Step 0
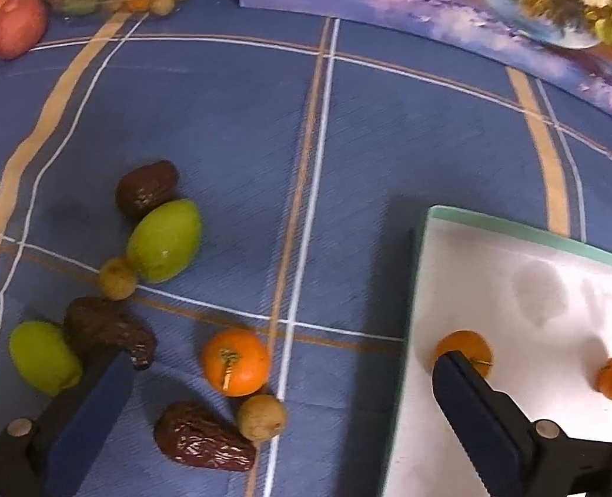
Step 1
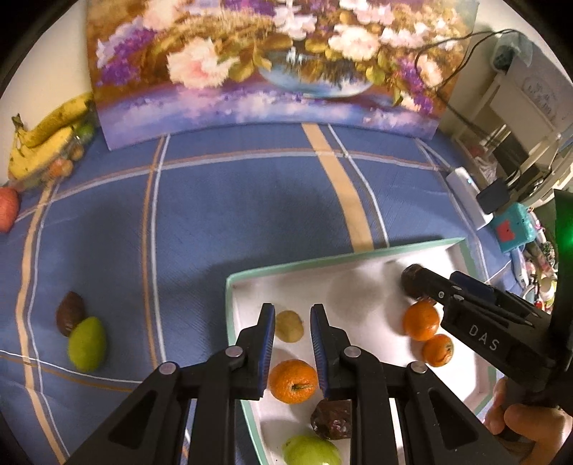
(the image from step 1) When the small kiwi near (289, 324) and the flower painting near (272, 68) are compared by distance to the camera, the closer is the small kiwi.
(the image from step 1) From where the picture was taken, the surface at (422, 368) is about 2.5 inches away.
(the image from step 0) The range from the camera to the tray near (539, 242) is 8.5 inches.
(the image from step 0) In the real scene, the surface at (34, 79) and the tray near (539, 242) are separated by 18.1 inches, point to point.
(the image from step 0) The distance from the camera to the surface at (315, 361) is 7.7 inches.
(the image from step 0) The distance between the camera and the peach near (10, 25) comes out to 8.9 inches.
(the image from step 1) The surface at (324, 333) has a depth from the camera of 3.7 inches.
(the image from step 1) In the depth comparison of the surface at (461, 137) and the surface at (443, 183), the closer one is the surface at (443, 183).
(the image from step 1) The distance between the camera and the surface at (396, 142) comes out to 12.4 inches.
